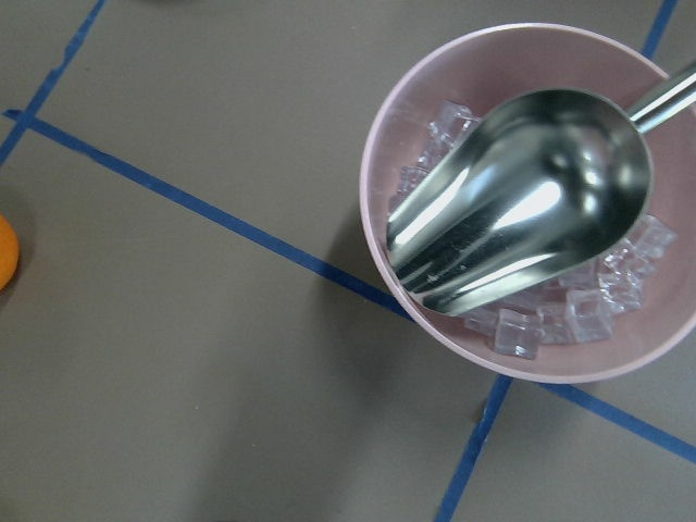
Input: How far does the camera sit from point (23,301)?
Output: ~359 mm
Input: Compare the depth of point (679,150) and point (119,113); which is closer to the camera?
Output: point (679,150)
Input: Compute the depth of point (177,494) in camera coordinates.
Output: ~336 mm
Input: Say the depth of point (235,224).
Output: ~368 mm
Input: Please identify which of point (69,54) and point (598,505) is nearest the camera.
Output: point (598,505)
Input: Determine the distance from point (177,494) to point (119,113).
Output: ~280 mm
